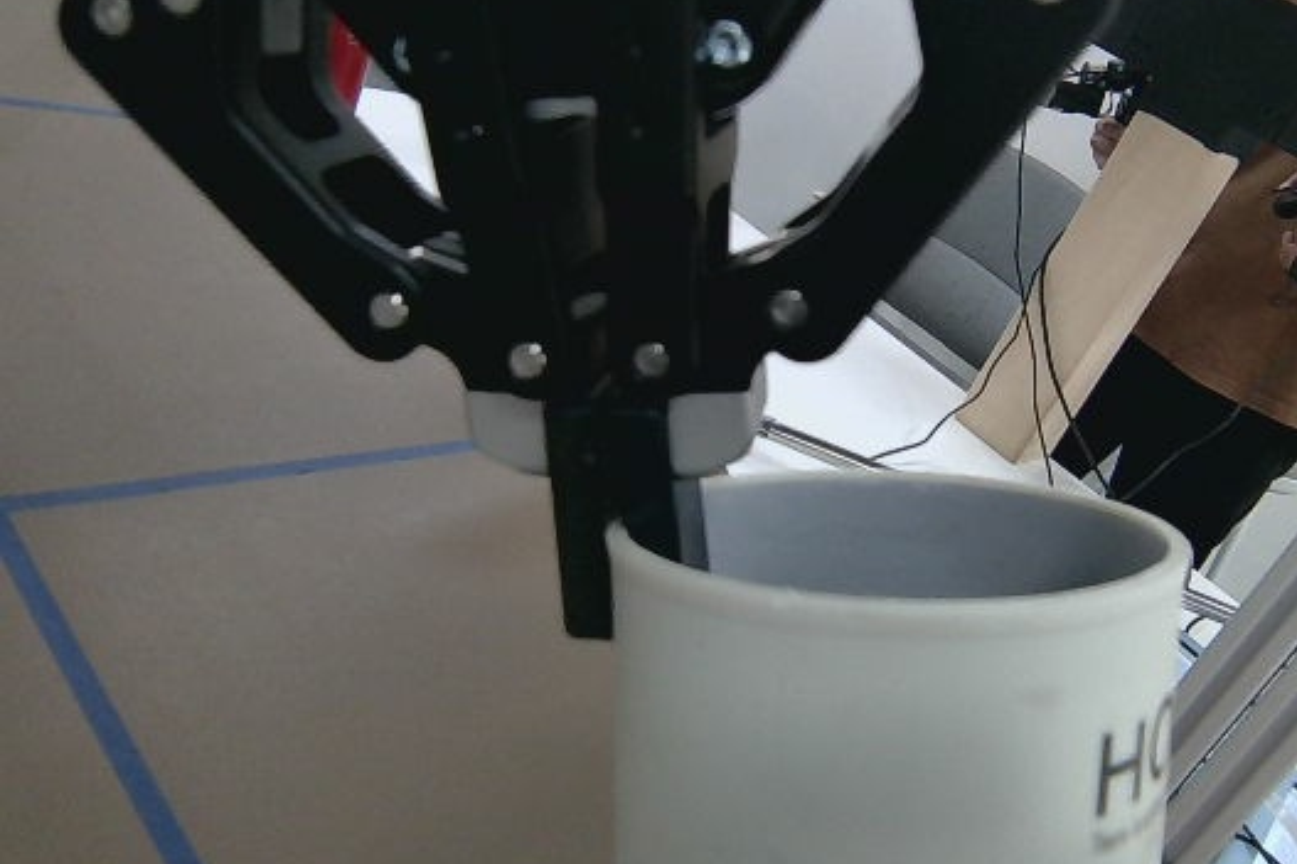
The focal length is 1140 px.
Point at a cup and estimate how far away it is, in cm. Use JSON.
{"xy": [894, 720], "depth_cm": 12.9}
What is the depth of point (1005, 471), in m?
1.251
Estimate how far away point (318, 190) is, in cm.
14.7
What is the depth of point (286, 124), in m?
0.148
